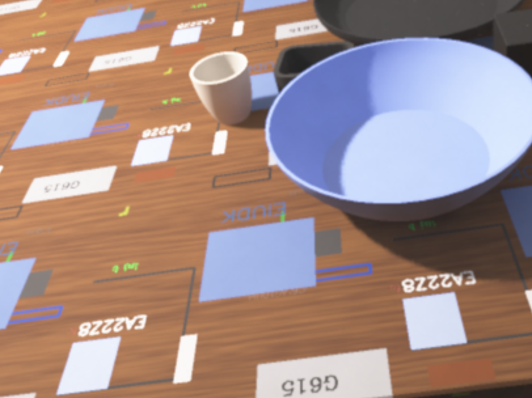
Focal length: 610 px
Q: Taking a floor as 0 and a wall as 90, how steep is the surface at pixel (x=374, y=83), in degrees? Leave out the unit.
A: 54
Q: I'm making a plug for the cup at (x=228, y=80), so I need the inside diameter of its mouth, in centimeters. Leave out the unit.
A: 5.1
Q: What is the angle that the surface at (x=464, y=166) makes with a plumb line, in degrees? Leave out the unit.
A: 90
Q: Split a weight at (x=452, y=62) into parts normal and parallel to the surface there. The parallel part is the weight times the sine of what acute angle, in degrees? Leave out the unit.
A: 62
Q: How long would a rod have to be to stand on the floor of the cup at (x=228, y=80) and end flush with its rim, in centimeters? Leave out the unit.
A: 5.4
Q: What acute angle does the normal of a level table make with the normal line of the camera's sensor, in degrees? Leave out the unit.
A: 49
